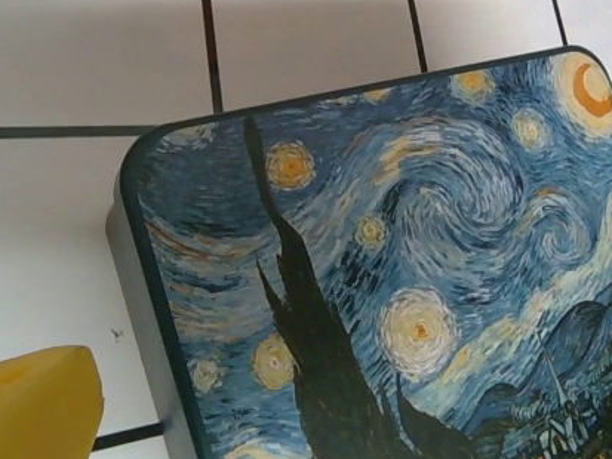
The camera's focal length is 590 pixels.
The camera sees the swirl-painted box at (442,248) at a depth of 16.3 cm.
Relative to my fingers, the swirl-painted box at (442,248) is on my right.
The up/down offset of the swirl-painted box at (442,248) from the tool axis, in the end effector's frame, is 2.2 cm down.
